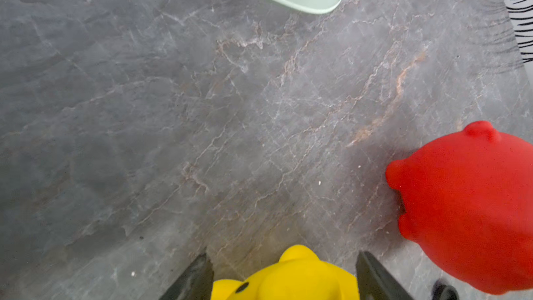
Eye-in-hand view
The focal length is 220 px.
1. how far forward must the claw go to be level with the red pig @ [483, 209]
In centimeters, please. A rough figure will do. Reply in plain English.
Measured along the approach axis, the fingertips are short of the red pig @ [483, 209] by 5 centimeters.
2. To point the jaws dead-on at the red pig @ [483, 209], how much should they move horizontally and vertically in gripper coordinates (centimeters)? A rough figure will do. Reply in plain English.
To line the gripper up with the red pig @ [483, 209] in its own frame, it should move 14 centimeters to the right and 2 centimeters down.
